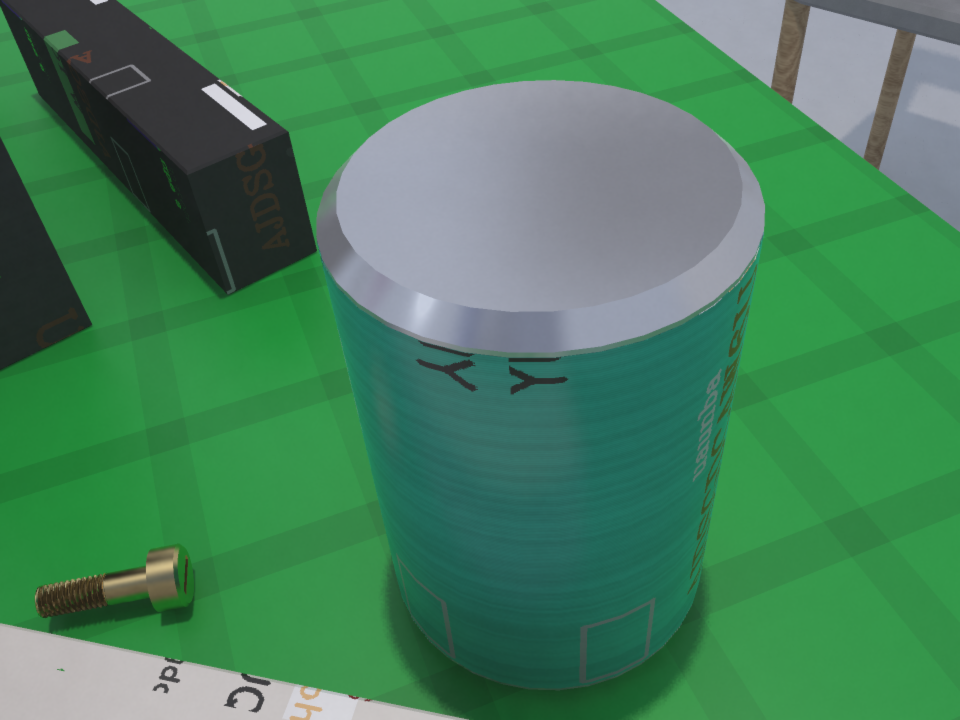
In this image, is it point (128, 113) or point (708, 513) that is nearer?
point (708, 513)

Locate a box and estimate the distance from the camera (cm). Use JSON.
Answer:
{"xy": [170, 135], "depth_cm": 29.0}

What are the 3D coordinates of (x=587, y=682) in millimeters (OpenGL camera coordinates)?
(23, -69, -198)

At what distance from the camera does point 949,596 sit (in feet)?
0.699

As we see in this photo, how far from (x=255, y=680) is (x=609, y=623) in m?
0.068

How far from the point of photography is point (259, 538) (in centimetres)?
23.7

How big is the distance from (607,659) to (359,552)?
0.233ft

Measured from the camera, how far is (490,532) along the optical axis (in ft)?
0.526

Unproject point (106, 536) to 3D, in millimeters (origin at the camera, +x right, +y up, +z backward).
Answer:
(-98, -46, -241)

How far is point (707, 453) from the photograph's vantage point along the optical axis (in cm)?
16.3

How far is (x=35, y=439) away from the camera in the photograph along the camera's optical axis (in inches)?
10.53

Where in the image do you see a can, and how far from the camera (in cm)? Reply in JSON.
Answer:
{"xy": [544, 364], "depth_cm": 12.9}

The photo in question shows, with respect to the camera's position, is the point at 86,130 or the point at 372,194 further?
the point at 86,130

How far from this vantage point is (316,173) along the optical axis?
1.177 ft

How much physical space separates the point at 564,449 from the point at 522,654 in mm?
66

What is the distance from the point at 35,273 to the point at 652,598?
0.684 ft

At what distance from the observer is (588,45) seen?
42.0cm

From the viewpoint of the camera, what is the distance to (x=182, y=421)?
0.882ft
